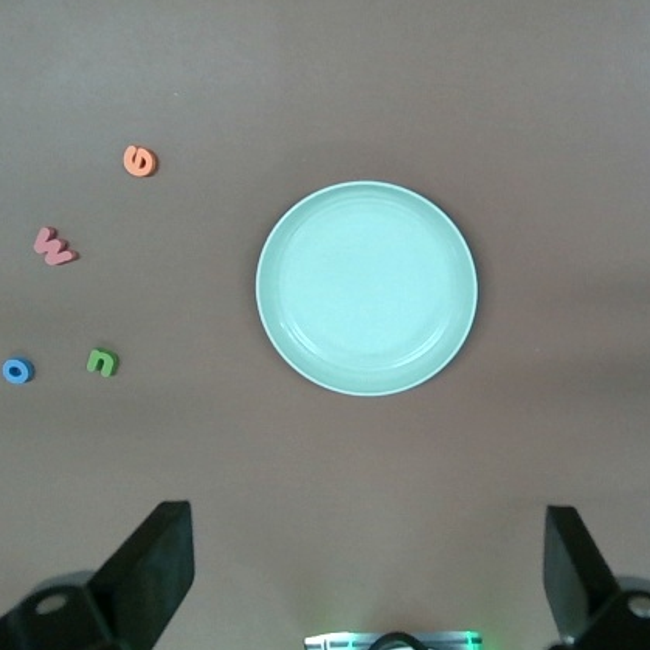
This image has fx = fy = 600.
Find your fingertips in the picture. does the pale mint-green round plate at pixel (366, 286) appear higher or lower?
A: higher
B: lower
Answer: A: higher
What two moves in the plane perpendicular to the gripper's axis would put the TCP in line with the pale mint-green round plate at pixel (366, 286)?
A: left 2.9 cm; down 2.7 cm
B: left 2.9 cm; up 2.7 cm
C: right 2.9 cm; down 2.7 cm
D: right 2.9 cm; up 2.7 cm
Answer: B: left 2.9 cm; up 2.7 cm
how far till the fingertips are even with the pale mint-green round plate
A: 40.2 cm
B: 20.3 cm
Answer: A: 40.2 cm
